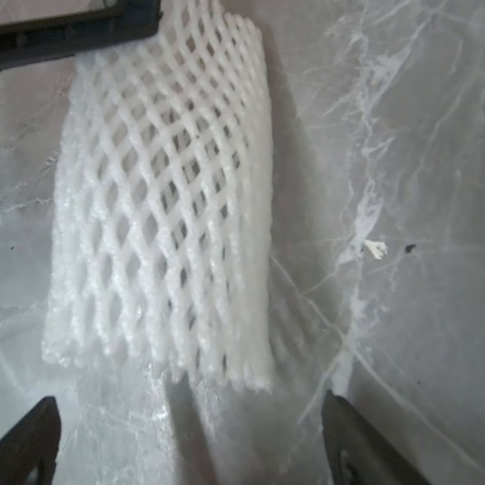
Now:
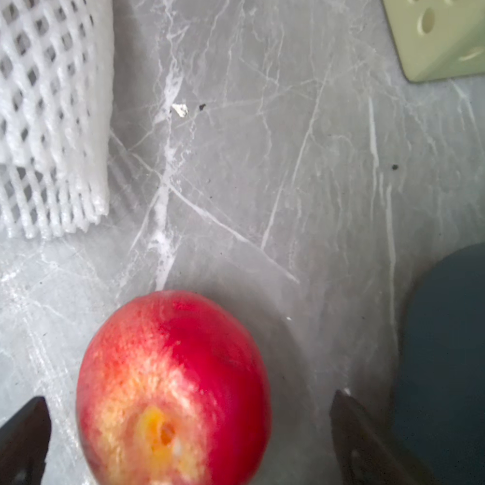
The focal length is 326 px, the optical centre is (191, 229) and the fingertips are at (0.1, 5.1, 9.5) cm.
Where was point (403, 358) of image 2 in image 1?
out of view
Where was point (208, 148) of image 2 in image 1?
[417, 308]
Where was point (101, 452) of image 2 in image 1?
out of view
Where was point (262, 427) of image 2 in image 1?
out of view
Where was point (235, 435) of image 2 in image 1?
out of view
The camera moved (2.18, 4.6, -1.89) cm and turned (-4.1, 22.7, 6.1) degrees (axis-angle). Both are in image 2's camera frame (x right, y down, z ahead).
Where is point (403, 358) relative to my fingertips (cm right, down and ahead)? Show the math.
Match in image 1: out of view, so can't triangulate
Estimated depth ≈ 13.3 cm
Right of the camera ≈ 8.7 cm
Down from the camera ≈ 4.9 cm
Offset = (right, down, depth) − fingertips = (8.7, 4.9, 13.3) − (0.1, 5.1, 9.5) = (8.6, -0.2, 3.8) cm
If I closed now, would that point be between the fingertips? no
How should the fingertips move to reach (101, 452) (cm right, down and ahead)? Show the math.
Match in image 1: out of view, so can't triangulate
Estimated depth ≈ 9.5 cm
Right of the camera ≈ -2.6 cm
Down from the camera ≈ 6.1 cm
Offset = (right, down, depth) − fingertips = (-2.6, 6.1, 9.5) − (0.1, 5.1, 9.5) = (-2.7, 1.0, 0.0) cm
If I closed now, would that point be between the fingertips? maybe
